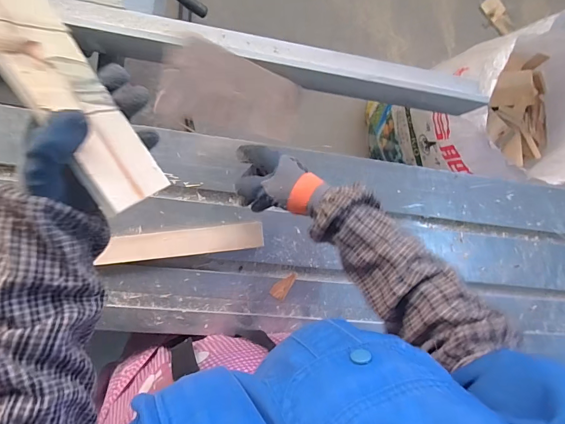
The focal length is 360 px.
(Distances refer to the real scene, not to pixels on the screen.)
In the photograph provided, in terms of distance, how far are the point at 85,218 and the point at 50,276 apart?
2.06 inches

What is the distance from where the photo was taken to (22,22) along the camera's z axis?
0.966 feet

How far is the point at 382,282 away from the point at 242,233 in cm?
23.9

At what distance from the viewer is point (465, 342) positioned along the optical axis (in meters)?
0.349

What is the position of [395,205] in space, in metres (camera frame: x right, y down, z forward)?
(0.197, -0.012, 0.631)

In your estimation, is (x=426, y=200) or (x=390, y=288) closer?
(x=390, y=288)

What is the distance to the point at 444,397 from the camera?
220mm

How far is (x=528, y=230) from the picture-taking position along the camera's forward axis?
680 mm

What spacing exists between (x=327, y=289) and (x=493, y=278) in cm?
31.8

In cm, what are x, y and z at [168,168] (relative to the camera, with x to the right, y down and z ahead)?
(-17.5, -6.6, 55.2)

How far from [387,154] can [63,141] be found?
102.3cm

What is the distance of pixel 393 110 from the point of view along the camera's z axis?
1050 mm

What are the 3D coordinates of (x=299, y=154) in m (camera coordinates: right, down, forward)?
(0.028, -0.094, 0.590)

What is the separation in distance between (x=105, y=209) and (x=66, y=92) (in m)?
0.104

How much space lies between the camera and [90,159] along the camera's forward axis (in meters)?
0.289

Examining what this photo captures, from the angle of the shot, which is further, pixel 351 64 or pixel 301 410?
pixel 351 64

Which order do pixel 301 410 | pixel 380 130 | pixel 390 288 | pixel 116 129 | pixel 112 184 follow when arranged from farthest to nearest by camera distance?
pixel 380 130 > pixel 390 288 > pixel 116 129 > pixel 112 184 > pixel 301 410

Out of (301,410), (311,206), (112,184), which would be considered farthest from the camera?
(311,206)

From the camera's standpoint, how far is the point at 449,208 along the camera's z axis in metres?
0.642

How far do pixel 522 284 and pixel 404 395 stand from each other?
57.9cm

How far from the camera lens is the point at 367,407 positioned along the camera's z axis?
0.709 ft

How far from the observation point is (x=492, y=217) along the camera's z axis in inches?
25.81

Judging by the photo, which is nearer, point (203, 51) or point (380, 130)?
point (203, 51)
